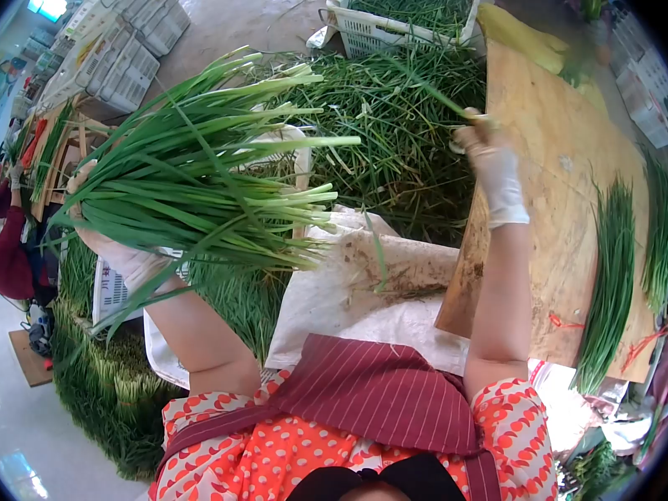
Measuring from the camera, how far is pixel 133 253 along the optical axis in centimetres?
19.4

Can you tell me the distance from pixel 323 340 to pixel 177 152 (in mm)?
255

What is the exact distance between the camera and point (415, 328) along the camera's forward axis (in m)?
0.36

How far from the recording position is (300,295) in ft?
1.29

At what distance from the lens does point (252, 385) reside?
252 mm

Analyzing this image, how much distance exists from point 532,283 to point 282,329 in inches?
15.97

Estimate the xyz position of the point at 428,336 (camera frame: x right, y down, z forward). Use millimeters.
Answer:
(142, 128, 351)

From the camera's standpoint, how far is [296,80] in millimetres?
194

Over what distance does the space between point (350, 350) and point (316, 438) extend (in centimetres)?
10.6

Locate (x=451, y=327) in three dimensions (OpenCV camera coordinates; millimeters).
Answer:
(168, 108, 326)

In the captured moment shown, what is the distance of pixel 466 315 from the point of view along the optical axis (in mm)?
327

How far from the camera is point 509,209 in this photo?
0.723ft

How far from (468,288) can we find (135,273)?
1.341 feet

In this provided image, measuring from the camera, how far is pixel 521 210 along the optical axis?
0.723 feet

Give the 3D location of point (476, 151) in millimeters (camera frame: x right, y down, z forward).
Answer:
(166, -112, 246)

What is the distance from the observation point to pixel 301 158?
508 millimetres

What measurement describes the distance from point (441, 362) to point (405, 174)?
405 mm
